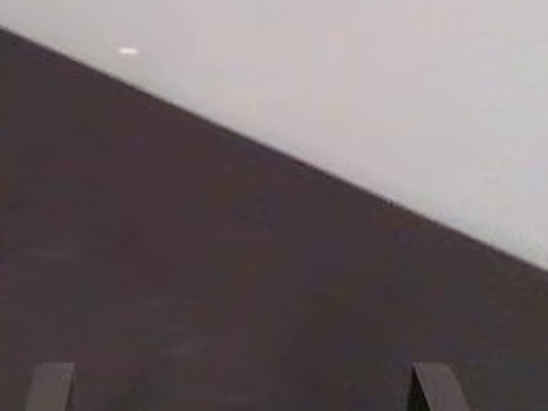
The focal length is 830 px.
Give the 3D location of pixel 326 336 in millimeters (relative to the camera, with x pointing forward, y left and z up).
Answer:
(327, -20, -50)

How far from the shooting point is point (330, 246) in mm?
374

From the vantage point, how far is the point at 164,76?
1.470 ft

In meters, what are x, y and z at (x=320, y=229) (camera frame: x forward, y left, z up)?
(0.383, -0.020, -0.010)

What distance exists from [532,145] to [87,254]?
0.206m

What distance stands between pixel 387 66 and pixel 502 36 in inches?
2.17

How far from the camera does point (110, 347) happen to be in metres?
0.295

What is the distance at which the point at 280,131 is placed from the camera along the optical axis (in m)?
0.435

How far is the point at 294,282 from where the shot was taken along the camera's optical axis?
1.145 feet

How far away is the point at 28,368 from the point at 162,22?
21.9cm

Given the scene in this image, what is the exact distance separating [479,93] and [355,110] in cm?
6.1

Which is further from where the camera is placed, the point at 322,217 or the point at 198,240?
the point at 322,217

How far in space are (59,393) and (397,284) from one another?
0.219 m

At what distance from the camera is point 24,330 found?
0.955 ft

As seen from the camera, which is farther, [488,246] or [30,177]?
[488,246]

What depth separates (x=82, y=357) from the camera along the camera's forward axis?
0.947ft

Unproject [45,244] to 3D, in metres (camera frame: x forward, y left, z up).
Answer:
(0.329, 0.092, -0.015)

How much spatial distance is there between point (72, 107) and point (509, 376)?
0.240 m

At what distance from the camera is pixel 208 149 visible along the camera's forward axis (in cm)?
41.4

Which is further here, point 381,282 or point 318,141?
point 318,141

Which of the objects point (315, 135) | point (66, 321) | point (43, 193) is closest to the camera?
point (66, 321)

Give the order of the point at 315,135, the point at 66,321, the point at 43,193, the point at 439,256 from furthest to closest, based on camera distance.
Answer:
1. the point at 315,135
2. the point at 439,256
3. the point at 43,193
4. the point at 66,321

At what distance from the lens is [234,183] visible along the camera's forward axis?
15.58 inches
